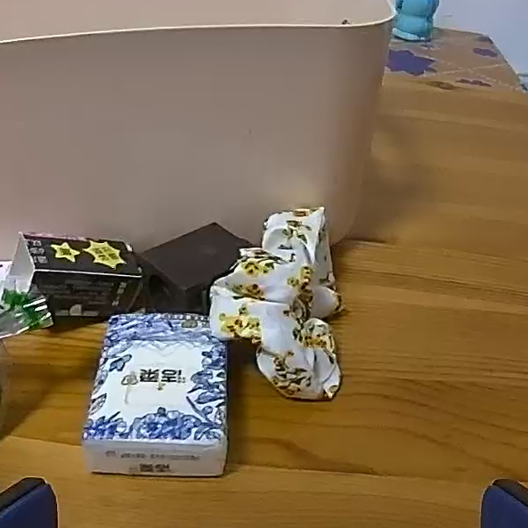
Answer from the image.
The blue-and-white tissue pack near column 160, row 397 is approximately 4.7 centimeters in width.
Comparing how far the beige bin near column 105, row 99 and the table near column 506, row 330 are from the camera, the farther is the table.
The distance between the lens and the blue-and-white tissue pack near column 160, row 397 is 21.9 centimeters.
